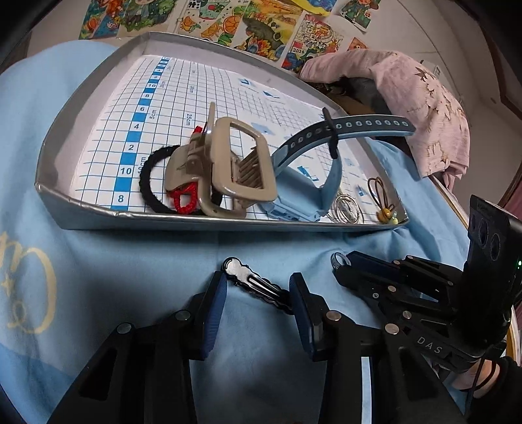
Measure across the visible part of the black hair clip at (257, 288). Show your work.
True size ≈ 1.1 cm
Edge pixels: (253, 296), (265, 278)
Size in the image = √((265 - 253)² + (296 - 278)²) = 22 px
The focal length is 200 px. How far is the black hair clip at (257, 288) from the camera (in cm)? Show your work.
Depth = focal length · true size / size in the image = 200 · 1.1 / 22 = 10.0 cm
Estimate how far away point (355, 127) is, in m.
0.080
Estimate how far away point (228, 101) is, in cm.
16.3
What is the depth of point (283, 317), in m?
0.104
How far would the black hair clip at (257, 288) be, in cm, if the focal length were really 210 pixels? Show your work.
Depth = focal length · true size / size in the image = 210 · 1.1 / 22 = 10.5 cm
